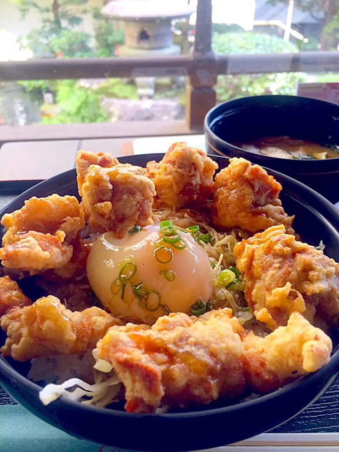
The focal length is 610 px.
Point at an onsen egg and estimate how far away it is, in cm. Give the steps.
Position in the image: (148, 276)
Edges: (87, 270), (213, 278)
Size in pixels = √((213 − 87)² + (278 − 270)²) = 126 px
Physical size ≈ 5.6 cm
Depth = focal length × physical size ÷ size in pixels = 610 × 5.6 ÷ 126 = 27.1 cm
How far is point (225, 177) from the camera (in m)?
0.311
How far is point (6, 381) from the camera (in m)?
0.220
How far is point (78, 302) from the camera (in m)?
0.278
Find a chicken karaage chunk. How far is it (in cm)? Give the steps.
Position in the image: (208, 359)
Edges: (99, 357), (330, 349)
Size in pixels = √((330 − 99)² + (357 − 349)²) = 231 px
Physical size ≈ 8.3 cm
Depth = focal length × physical size ÷ size in pixels = 610 × 8.3 ÷ 231 = 21.9 cm
